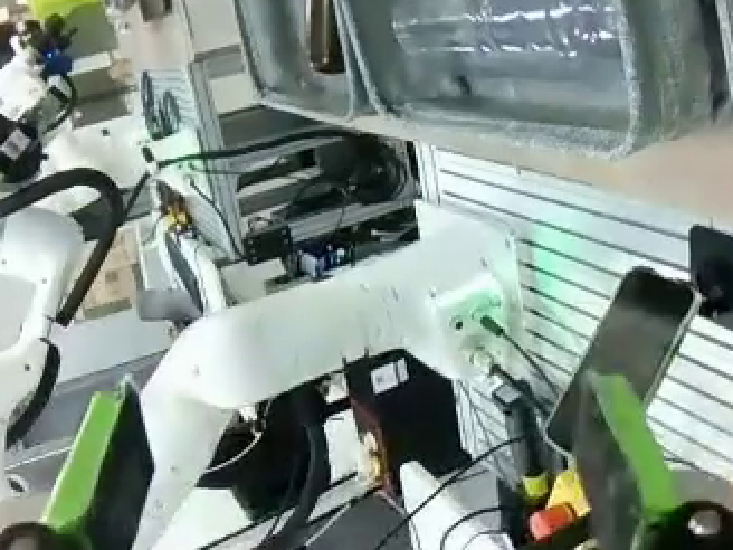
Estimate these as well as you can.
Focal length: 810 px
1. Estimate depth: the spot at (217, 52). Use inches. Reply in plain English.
Looks like 85.2 in.
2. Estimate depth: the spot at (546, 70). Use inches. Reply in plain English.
Looks like 20.0 in.
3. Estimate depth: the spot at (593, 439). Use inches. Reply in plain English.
Looks like 5.4 in.
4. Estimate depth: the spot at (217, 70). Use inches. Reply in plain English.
Looks like 85.6 in.
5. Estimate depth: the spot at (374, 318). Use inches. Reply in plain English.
Looks like 35.7 in.
